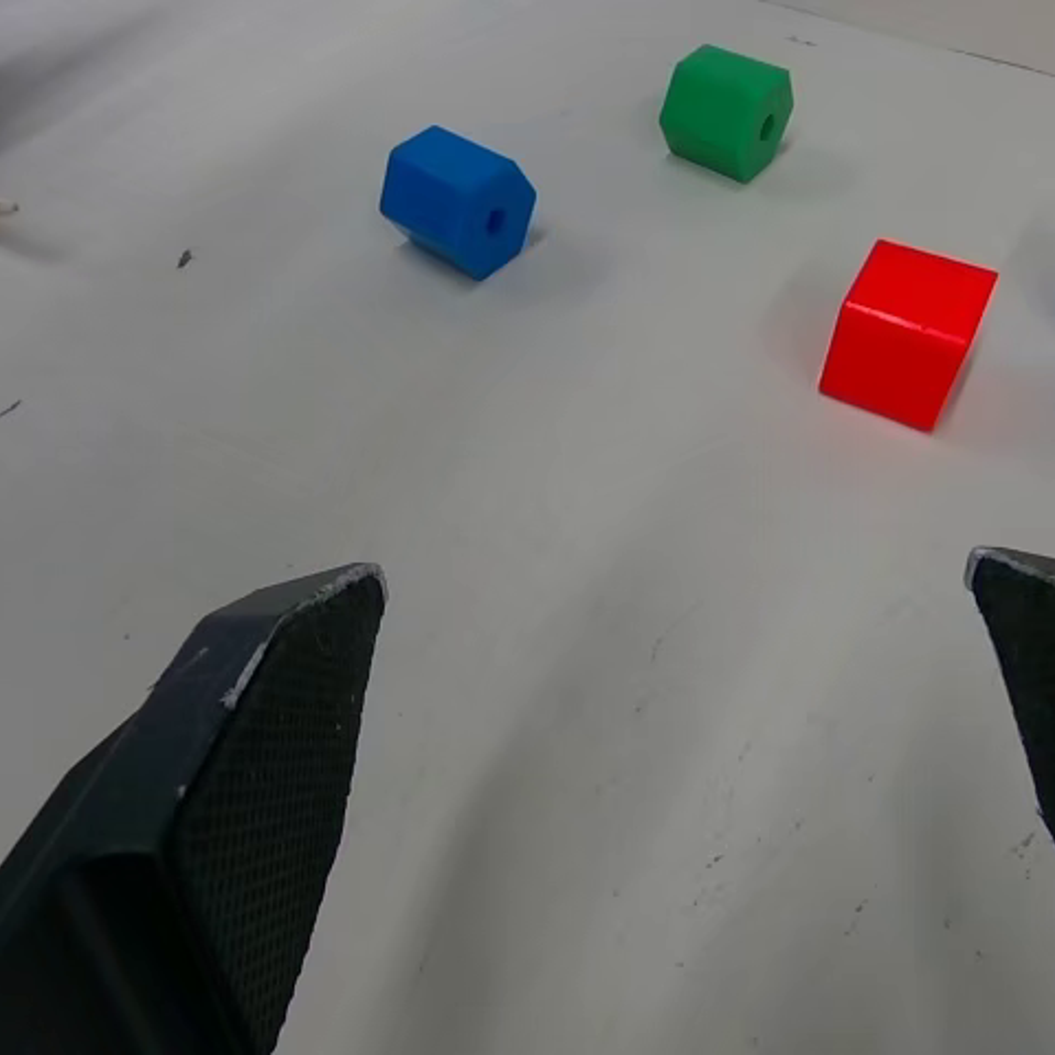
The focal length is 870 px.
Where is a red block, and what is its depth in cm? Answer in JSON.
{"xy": [908, 330], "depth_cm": 18.6}
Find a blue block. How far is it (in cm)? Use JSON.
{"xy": [458, 201], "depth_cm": 21.4}
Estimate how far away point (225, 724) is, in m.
0.063
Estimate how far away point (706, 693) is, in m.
0.163
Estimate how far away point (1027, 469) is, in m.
0.198
